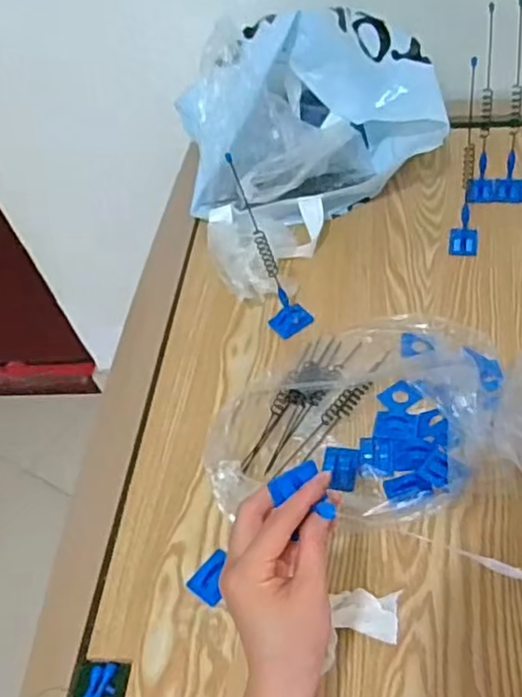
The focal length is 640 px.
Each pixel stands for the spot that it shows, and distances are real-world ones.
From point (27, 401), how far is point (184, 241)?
149.0cm

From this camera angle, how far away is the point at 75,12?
1.170 m

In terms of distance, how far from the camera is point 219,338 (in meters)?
0.772

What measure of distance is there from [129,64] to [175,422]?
764 mm

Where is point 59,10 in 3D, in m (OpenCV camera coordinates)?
(-0.314, -0.534, 1.173)

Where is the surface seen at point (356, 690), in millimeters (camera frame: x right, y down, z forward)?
(76, 278, 491)

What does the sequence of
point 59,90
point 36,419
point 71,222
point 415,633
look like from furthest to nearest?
point 36,419
point 71,222
point 59,90
point 415,633

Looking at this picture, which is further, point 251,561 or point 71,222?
point 71,222

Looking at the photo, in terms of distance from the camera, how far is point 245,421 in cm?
67.6

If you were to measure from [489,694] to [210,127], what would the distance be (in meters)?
0.691

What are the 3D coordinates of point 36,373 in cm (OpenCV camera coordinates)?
(-64.1, 8.3, 199.6)

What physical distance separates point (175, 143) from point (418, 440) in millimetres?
858

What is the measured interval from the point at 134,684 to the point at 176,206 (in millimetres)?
642

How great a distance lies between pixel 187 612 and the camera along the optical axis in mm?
560

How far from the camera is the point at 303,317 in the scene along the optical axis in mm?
757

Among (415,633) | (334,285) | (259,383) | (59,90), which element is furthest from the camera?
(59,90)

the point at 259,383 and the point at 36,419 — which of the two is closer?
the point at 259,383

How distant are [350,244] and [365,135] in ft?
0.611

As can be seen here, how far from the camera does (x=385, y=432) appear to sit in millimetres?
639

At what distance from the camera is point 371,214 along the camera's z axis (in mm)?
864

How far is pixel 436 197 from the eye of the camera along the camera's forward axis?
874 millimetres

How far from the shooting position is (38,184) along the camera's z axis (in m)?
1.355

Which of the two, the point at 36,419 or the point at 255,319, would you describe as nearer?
the point at 255,319
